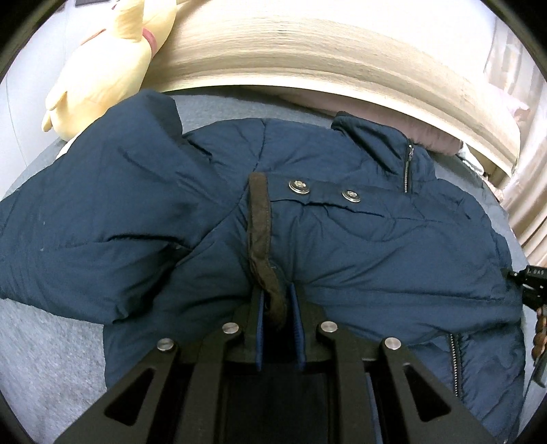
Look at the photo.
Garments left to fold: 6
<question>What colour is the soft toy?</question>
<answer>Pale yellow</answer>
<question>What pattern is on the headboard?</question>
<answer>It has fine wood-grain lines running along its curve.</answer>
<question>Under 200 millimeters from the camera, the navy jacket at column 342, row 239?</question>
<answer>yep</answer>
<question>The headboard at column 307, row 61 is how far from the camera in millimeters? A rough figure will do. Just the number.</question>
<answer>269</answer>
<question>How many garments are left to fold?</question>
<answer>There are 6 garments left to fold.</answer>
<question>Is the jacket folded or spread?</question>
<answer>Spread</answer>
